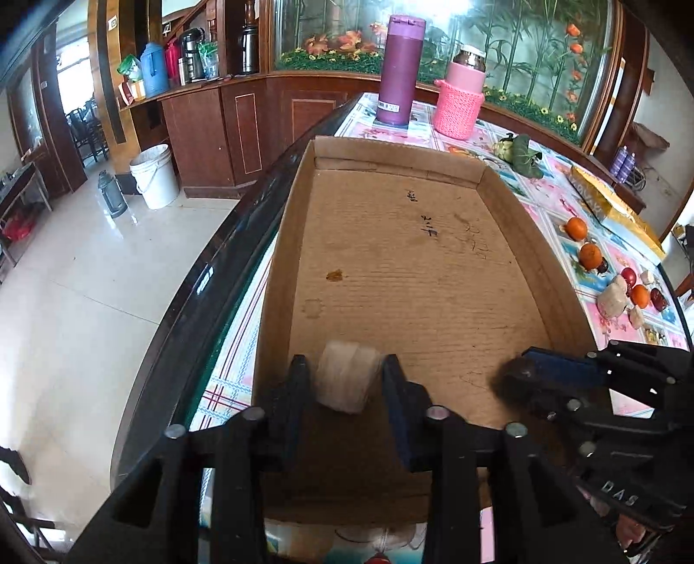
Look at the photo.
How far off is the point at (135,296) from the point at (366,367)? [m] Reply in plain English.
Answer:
1.374 m
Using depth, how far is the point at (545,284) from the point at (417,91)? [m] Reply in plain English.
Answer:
I'd say 1.218 m.
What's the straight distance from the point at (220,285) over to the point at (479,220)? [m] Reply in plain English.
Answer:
About 0.244 m apart.
